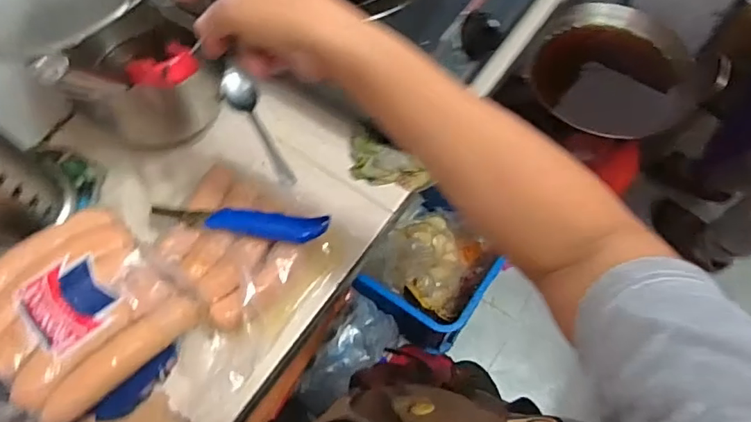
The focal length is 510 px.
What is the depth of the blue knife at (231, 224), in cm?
51.8
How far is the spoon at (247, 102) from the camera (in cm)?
60.4
